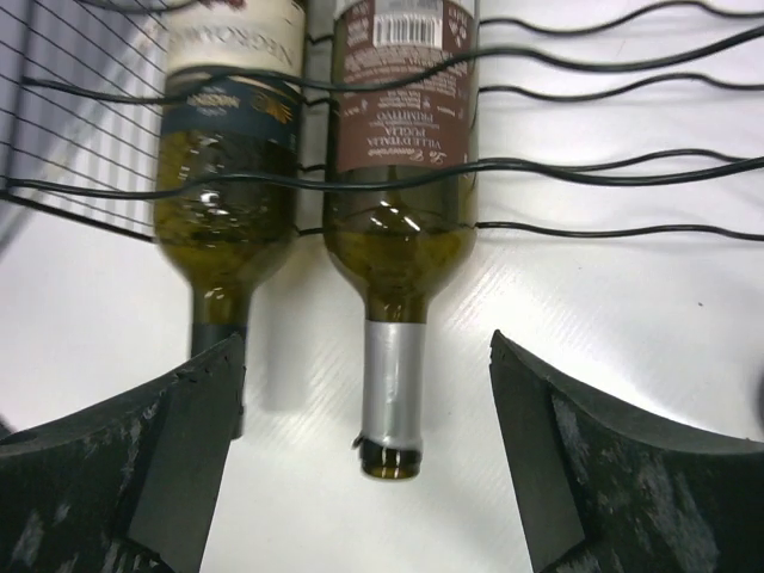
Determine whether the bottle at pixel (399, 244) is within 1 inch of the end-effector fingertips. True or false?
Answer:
false
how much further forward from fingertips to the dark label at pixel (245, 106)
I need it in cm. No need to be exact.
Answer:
around 12 centimeters
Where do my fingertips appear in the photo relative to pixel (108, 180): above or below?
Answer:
below
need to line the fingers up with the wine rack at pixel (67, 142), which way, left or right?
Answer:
left
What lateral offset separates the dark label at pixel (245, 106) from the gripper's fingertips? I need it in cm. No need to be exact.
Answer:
left 6 centimeters
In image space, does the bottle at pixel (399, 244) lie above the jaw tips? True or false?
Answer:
true
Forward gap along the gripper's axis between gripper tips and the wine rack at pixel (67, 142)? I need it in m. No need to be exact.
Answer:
around 0.23 meters
